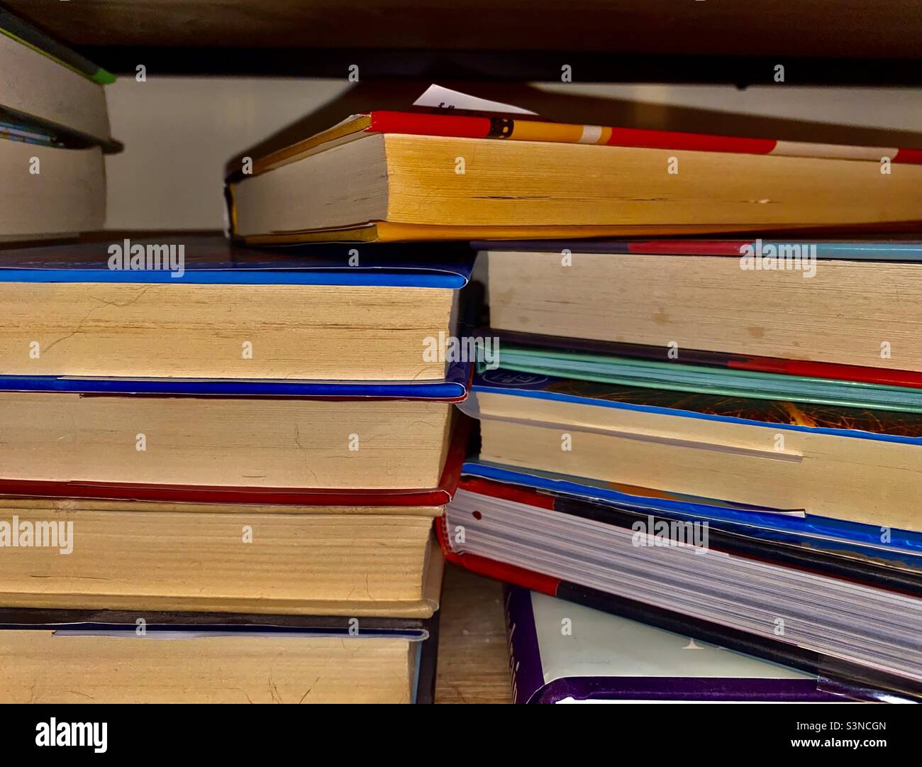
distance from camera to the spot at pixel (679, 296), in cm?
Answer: roughly 34.9 centimetres
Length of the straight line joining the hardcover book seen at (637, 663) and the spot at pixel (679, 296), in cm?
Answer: roughly 13.2 centimetres
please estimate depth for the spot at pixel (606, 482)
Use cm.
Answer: roughly 36.2 centimetres
